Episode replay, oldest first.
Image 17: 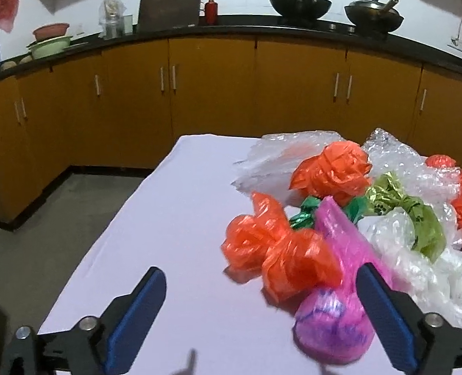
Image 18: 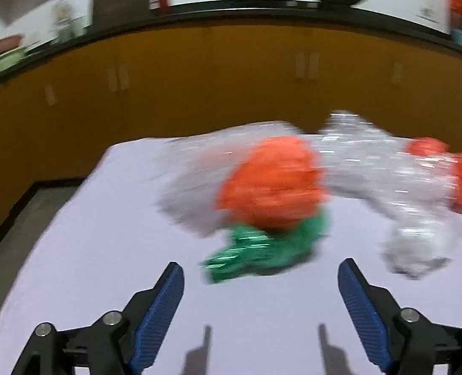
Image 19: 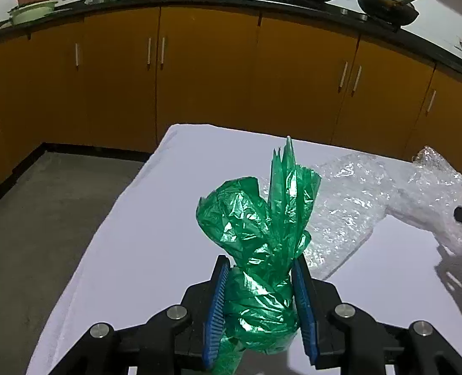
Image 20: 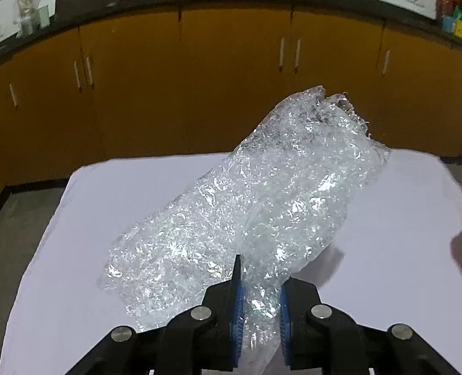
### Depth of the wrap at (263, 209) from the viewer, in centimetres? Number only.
12

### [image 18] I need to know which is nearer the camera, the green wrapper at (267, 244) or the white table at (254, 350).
white table

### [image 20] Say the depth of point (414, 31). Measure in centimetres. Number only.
73

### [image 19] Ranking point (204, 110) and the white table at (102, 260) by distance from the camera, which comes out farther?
point (204, 110)

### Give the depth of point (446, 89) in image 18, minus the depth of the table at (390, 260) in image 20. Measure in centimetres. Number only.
65

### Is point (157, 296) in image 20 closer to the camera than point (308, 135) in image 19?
Yes.

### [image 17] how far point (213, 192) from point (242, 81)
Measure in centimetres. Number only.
83

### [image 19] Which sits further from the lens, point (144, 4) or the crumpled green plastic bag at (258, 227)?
point (144, 4)

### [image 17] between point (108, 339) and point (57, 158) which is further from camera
point (57, 158)

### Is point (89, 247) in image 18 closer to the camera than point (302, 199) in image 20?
No.

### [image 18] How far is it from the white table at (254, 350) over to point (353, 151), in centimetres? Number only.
22

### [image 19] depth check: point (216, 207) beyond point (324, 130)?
No.

